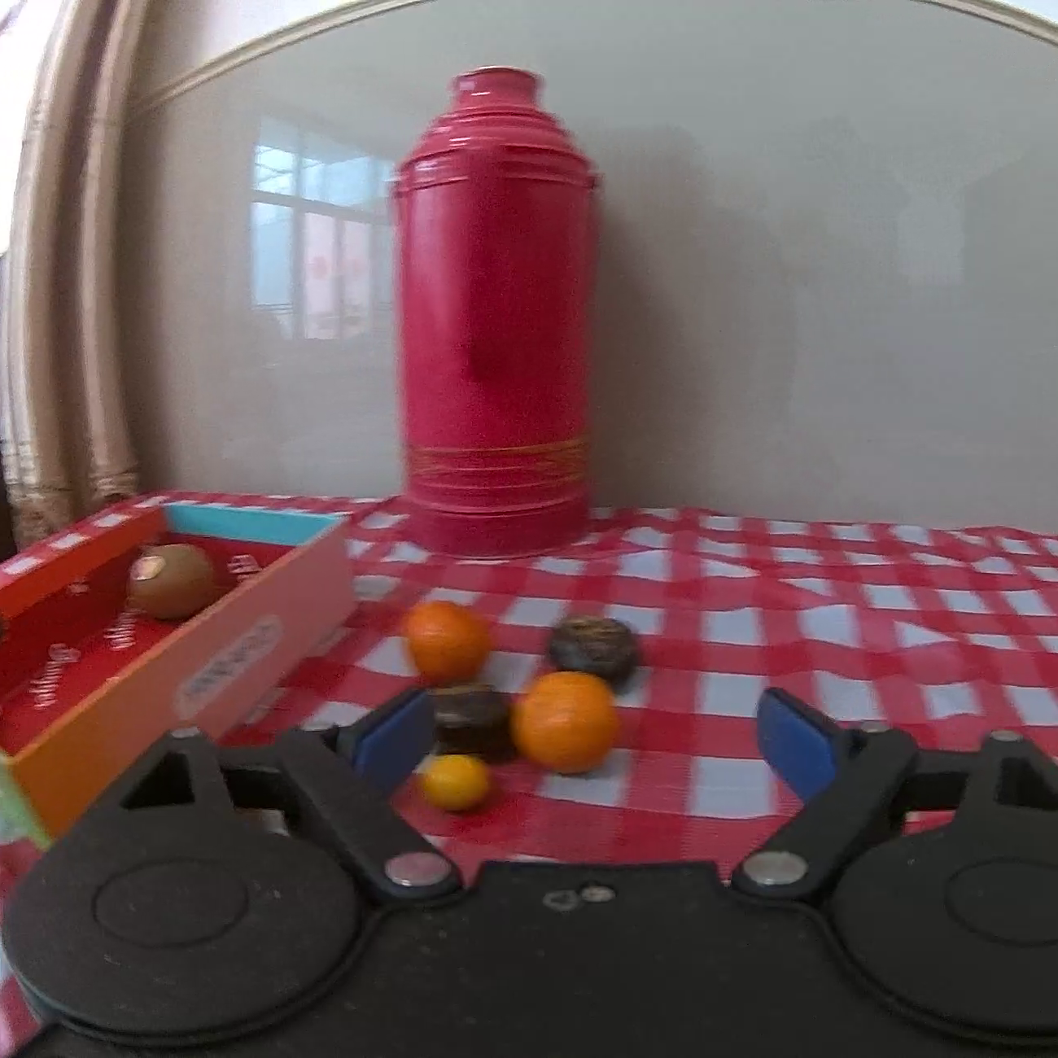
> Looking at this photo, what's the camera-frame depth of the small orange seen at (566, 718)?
roughly 21.4 centimetres
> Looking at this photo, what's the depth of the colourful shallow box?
roughly 24.6 centimetres
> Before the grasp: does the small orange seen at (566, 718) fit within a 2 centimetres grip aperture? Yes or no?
no
